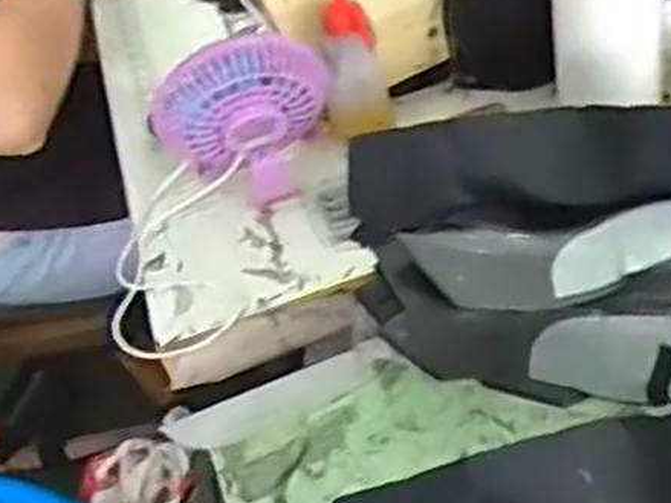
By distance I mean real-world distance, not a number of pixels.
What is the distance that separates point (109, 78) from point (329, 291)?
49.0 cm

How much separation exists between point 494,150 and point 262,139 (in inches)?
7.57

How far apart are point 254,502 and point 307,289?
15.4 centimetres

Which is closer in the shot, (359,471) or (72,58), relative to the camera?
(359,471)

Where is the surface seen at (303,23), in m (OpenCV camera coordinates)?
(-0.024, -0.182, 0.724)

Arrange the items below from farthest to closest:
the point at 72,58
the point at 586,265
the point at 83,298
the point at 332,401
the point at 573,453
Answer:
the point at 83,298 > the point at 72,58 > the point at 332,401 > the point at 586,265 > the point at 573,453

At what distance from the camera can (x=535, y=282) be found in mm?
512

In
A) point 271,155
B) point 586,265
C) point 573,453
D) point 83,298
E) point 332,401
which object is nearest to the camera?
point 573,453

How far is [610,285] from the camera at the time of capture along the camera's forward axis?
0.49 metres

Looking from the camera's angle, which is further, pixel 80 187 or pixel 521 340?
pixel 80 187

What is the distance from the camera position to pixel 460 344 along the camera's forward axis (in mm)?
543

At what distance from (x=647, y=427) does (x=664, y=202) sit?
0.17 meters

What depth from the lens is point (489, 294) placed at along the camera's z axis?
512mm

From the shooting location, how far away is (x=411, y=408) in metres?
0.56

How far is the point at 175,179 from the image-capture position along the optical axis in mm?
748

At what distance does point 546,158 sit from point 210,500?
0.30 metres

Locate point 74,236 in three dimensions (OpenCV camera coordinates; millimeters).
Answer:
(-299, -17, 1076)

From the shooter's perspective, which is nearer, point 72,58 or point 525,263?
point 525,263

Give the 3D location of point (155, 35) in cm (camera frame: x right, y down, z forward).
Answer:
(-20.7, -25.1, 107.8)

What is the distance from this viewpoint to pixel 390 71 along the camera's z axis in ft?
2.48

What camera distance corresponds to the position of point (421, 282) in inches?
21.14

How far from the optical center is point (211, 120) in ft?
2.18

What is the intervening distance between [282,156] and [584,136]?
0.27 metres
